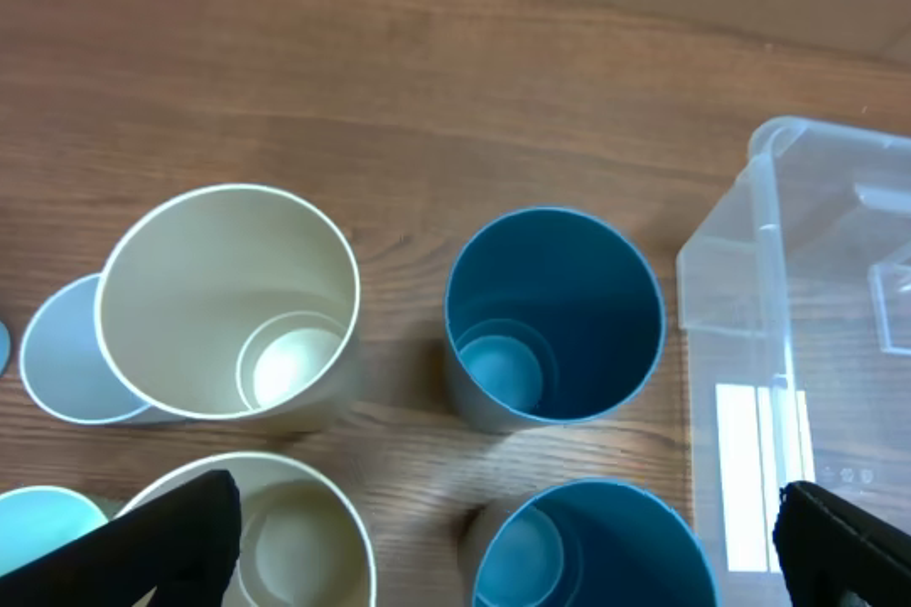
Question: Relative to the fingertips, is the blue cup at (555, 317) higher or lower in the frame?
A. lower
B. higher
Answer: B.

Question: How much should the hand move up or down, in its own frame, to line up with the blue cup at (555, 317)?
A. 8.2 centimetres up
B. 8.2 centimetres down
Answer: B.

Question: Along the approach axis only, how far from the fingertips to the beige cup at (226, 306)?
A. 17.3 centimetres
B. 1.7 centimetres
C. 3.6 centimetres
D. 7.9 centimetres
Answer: A.

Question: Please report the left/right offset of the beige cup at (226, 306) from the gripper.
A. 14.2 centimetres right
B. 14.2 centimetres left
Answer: B.

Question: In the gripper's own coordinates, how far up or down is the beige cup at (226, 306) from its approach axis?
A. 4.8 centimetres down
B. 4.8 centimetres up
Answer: A.

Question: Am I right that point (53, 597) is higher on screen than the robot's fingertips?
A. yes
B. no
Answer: B.

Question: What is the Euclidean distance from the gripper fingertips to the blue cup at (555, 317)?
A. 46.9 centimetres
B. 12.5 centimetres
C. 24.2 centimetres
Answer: C.

